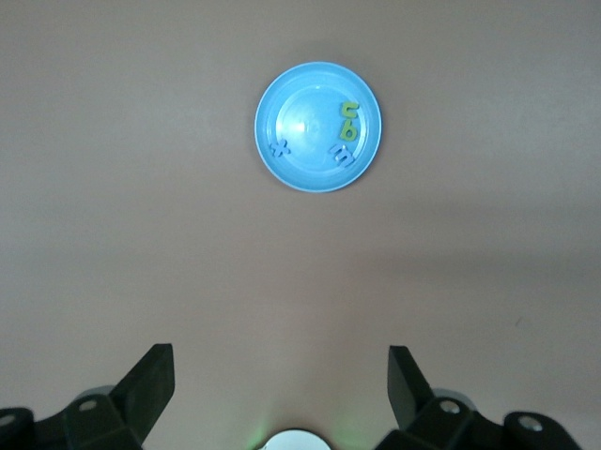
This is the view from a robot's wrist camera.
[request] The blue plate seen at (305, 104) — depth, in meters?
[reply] Approximately 0.583m
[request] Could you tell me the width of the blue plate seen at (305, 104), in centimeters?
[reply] Approximately 20.0cm
